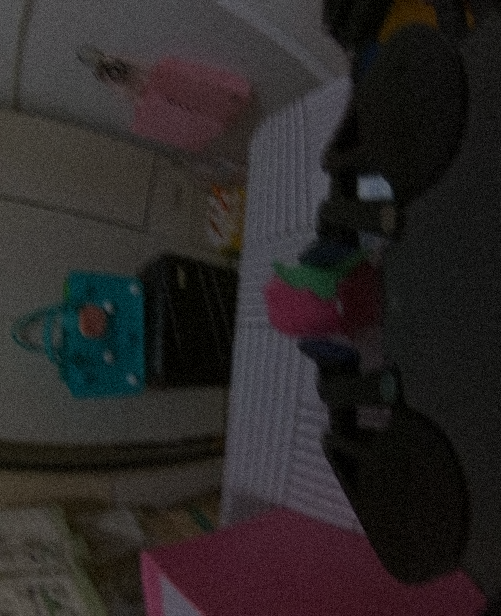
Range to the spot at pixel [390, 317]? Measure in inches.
2.3
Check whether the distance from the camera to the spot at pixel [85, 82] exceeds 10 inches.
yes
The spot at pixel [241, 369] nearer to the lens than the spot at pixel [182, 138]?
yes
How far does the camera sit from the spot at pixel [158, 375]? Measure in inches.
26.1
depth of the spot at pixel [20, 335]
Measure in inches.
24.3
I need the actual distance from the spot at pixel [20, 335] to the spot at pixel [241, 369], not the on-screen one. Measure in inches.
27.9
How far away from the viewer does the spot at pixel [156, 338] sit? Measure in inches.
26.6
